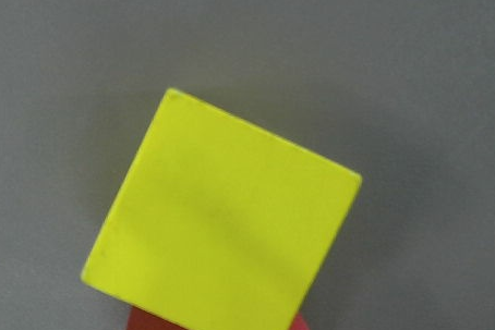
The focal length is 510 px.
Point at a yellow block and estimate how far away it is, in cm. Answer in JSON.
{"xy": [227, 215], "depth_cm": 11.8}
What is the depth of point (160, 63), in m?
0.164
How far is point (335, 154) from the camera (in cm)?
16.9
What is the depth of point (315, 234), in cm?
11.8
